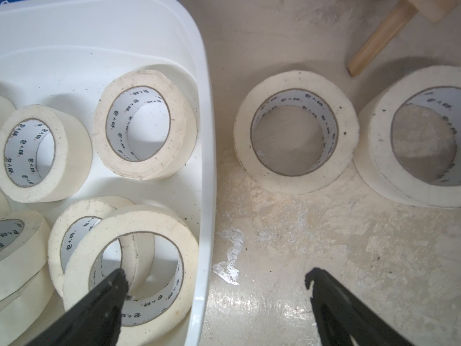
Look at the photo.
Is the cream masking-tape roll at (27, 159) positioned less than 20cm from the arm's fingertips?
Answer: No
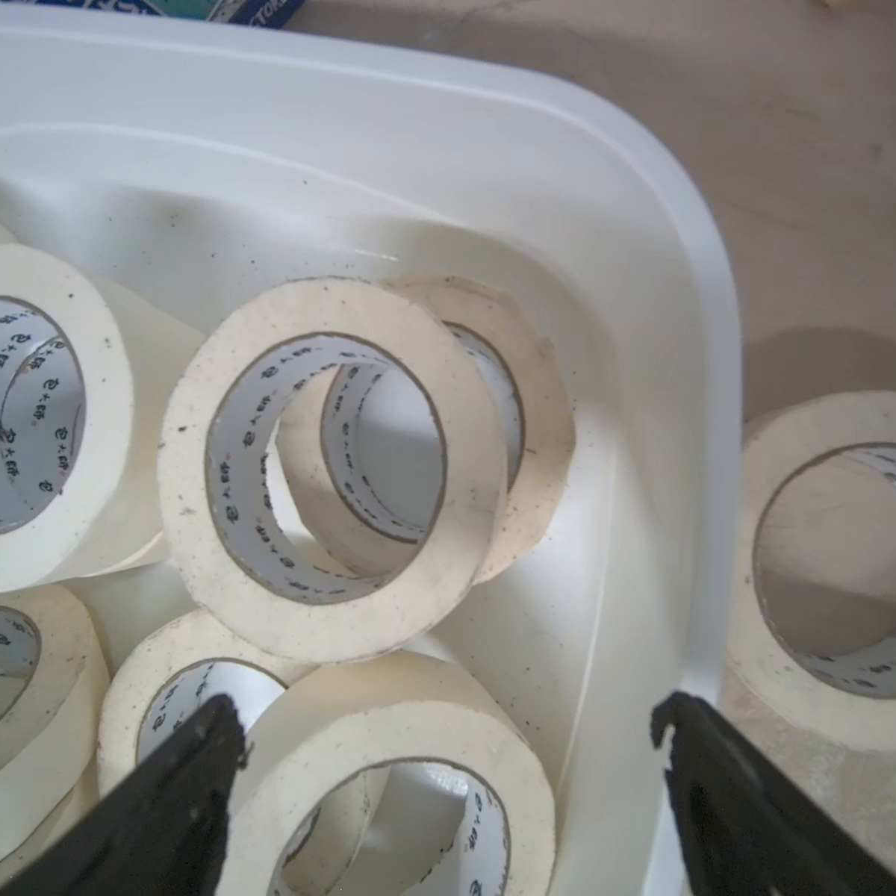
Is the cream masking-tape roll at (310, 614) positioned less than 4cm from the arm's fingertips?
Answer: No
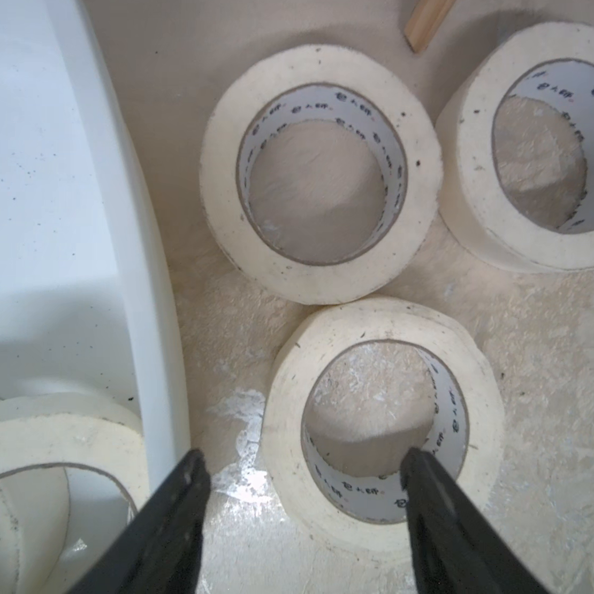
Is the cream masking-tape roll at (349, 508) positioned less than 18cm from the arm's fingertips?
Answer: Yes
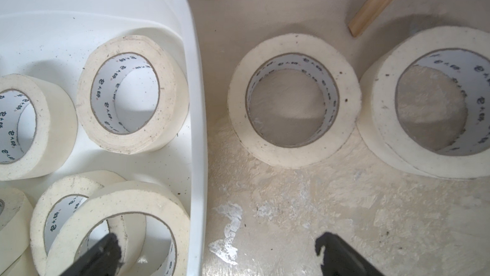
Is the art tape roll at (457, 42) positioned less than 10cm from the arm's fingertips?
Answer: No
